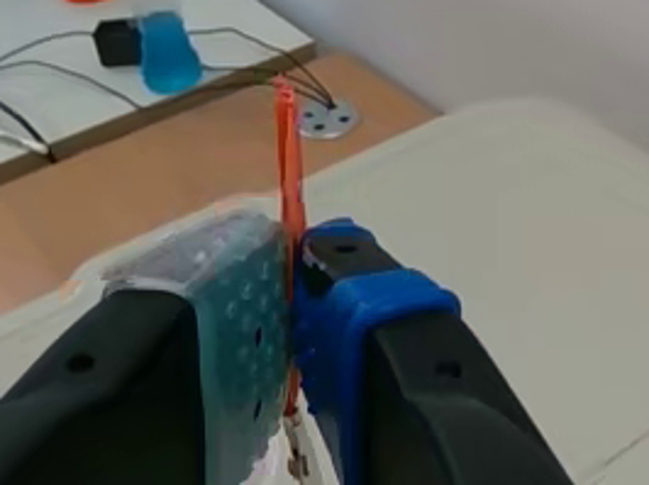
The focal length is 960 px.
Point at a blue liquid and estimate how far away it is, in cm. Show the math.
Pixel: (172, 69)
Edge pixels: (157, 16), (176, 92)
Apparent size = sqrt((176 - 157)**2 + (92 - 16)**2) = 78 px
Actual size ~ 8.9 cm
Distance from the camera = focal length * actual size / apparent size = 960 * 8.9 / 78 = 109.5 cm
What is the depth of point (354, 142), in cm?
103.5
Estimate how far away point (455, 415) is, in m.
0.084
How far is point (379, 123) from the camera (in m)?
1.063
